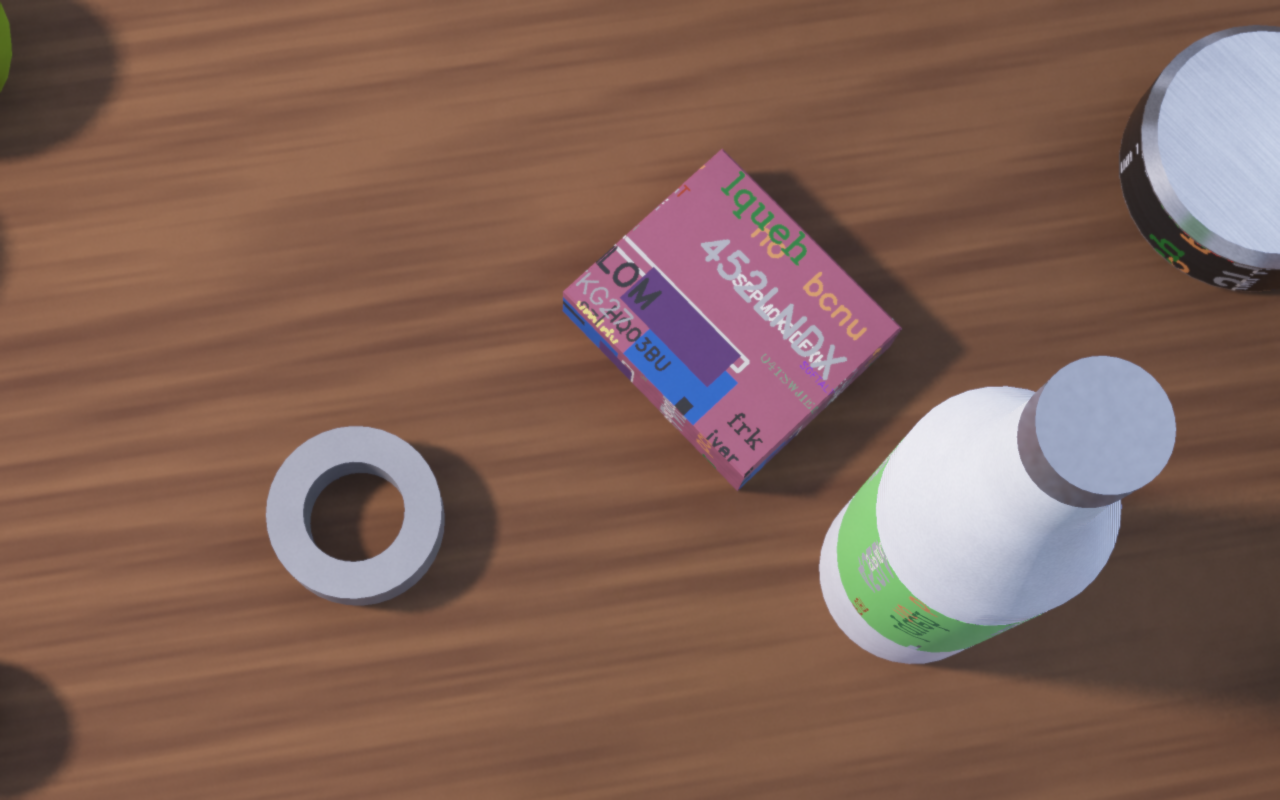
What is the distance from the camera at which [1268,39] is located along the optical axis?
0.646 metres

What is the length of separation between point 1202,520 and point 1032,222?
4.53 inches

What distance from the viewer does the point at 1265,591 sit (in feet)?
2.102

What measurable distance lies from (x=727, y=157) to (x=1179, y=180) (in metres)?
0.147

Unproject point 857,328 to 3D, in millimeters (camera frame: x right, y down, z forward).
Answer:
(70, -23, 628)

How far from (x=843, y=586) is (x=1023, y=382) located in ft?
0.356

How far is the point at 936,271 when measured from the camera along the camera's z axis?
25.99 inches

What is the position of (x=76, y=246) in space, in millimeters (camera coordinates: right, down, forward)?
(-188, -51, 649)

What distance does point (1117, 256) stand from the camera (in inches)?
26.15

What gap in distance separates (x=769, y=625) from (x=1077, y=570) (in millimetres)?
165

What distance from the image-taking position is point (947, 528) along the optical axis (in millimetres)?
479

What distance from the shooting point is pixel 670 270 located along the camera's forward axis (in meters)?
0.630

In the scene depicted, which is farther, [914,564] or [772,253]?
[772,253]

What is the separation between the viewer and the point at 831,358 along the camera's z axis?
2.053 feet

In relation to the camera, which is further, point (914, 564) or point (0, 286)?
point (0, 286)

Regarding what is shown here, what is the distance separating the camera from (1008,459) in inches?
17.23

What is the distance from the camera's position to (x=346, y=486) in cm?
63.5

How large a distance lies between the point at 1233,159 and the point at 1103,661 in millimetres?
169

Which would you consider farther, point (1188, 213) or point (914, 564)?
point (1188, 213)

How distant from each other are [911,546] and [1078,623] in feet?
0.534

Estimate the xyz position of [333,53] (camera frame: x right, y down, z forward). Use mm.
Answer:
(-105, -119, 668)
